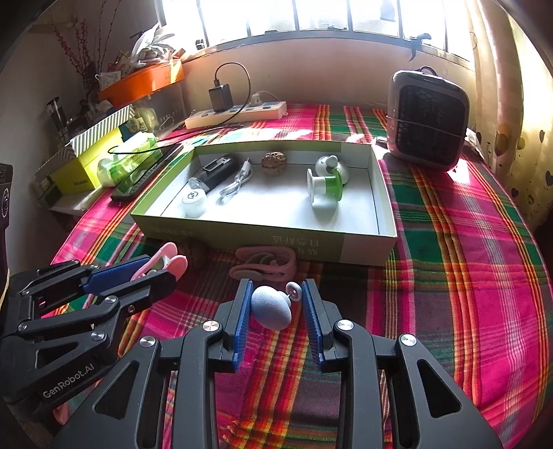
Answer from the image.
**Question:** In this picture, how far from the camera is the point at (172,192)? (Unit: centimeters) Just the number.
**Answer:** 24.4

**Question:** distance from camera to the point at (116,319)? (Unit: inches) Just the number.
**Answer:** 3.0

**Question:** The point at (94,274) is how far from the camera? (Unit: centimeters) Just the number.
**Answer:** 10.0

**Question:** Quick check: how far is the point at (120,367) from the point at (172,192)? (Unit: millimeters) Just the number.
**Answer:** 231

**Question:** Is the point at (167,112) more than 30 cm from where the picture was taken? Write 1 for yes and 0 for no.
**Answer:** 1

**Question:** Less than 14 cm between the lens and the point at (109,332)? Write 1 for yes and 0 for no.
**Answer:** 1

